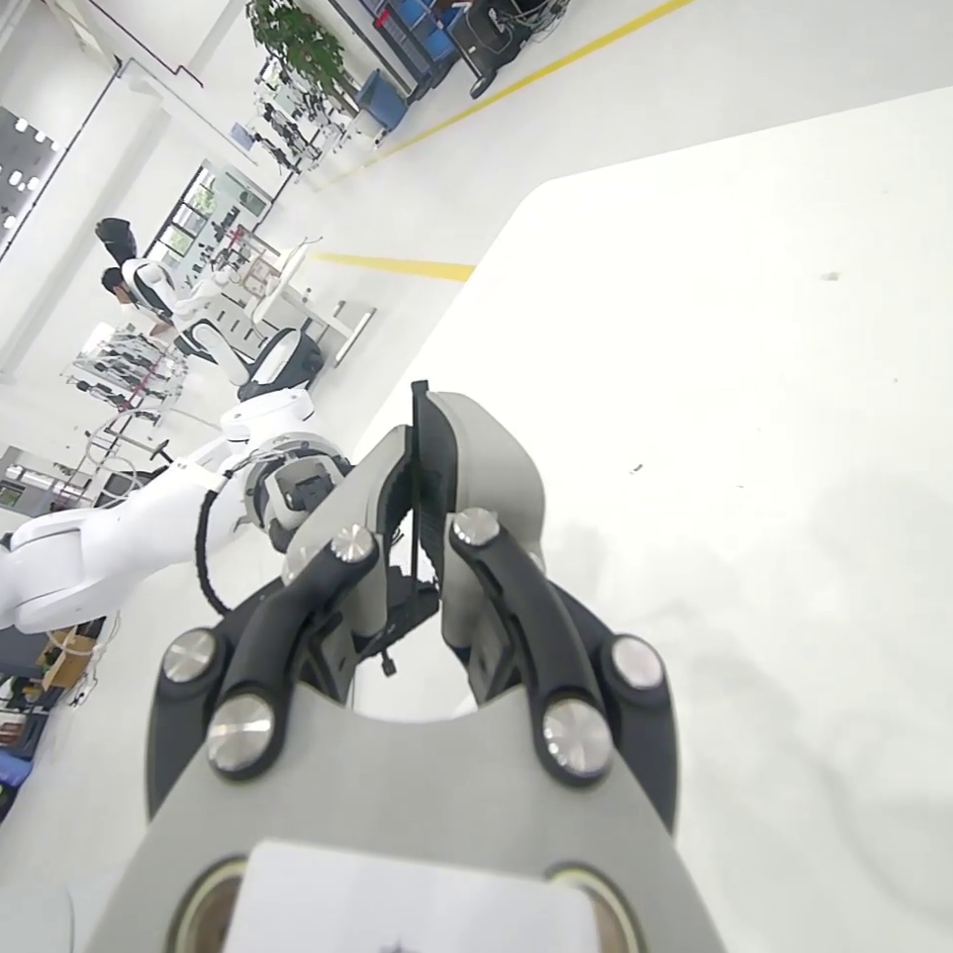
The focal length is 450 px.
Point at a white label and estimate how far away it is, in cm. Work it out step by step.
Location: (316, 910)
Edge pixels: (236, 909), (591, 909)
Size in the image = 591 - 236 = 355 px
Physical size: about 3.6 cm
Distance = focal length * physical size / size in the image = 450 * 3.6 / 355 = 4.6 cm
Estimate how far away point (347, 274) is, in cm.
381.2
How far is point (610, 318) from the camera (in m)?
0.498
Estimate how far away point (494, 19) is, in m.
3.149
